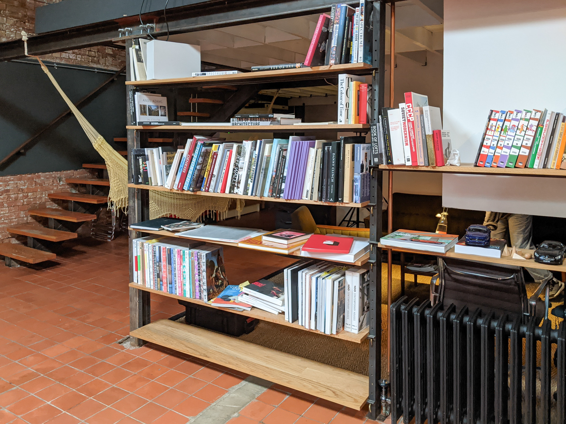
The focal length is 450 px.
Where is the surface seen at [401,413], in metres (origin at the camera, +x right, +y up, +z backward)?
(0.58, -0.98, -2.20)

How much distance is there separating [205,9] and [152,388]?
217cm

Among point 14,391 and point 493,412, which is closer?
point 493,412

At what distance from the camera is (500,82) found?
2088 mm

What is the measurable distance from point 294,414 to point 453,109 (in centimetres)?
173

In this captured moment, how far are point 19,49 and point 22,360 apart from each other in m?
2.88

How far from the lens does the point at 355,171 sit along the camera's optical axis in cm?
216

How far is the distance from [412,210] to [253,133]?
367 cm

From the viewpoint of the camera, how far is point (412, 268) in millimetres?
3729

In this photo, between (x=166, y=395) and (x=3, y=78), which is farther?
(x=3, y=78)

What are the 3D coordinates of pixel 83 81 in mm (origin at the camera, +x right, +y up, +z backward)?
(-2676, 1747, -6051)

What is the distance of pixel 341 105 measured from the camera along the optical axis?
6.98 feet

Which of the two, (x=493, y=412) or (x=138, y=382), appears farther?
(x=138, y=382)

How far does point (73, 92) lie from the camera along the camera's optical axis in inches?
234

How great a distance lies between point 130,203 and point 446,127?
207 cm

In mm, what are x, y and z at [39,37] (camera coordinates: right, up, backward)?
(-2009, 1446, -3725)

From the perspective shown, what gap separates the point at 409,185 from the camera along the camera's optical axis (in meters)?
5.86

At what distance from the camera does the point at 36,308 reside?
374cm

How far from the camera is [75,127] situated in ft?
19.9

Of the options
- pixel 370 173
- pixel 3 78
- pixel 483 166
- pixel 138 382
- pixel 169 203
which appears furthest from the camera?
pixel 3 78

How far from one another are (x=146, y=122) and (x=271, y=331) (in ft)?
5.69

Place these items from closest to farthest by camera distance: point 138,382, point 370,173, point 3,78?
1. point 370,173
2. point 138,382
3. point 3,78

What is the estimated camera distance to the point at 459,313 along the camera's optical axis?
2.02m
